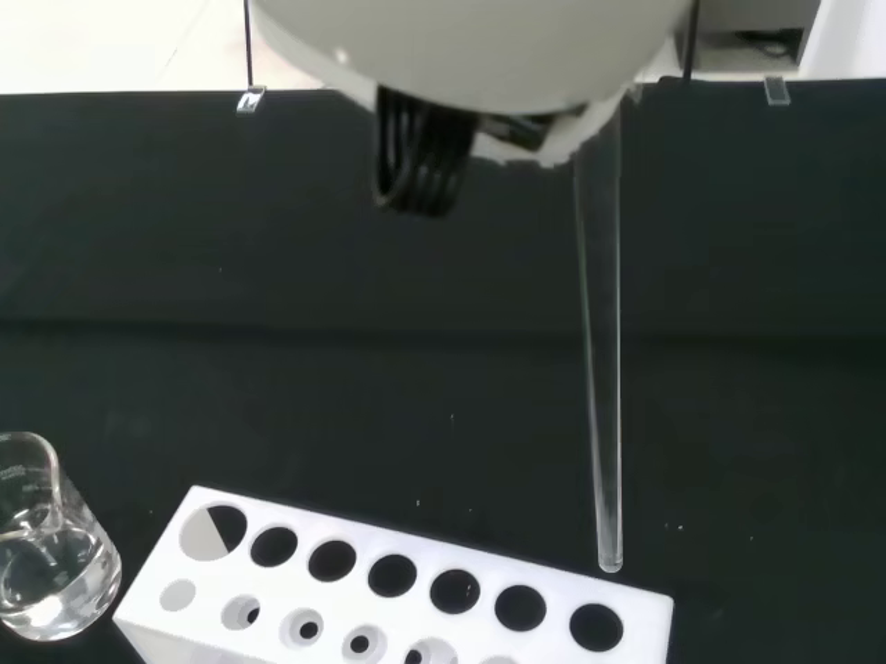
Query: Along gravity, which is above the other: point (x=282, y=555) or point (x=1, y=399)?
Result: Point (x=282, y=555).
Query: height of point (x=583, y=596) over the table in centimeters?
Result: Around 8.9 centimetres.
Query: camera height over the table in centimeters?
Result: Around 41.9 centimetres.
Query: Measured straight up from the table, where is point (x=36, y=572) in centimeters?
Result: Around 5.2 centimetres.
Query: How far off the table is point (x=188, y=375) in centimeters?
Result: Around 0.0 centimetres.
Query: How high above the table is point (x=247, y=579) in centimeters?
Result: Around 8.8 centimetres.
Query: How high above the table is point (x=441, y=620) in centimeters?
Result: Around 8.8 centimetres.
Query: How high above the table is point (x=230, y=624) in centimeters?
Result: Around 8.7 centimetres.
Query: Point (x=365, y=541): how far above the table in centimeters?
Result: Around 8.7 centimetres.
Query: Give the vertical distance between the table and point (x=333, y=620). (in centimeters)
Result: Around 8.7 centimetres.
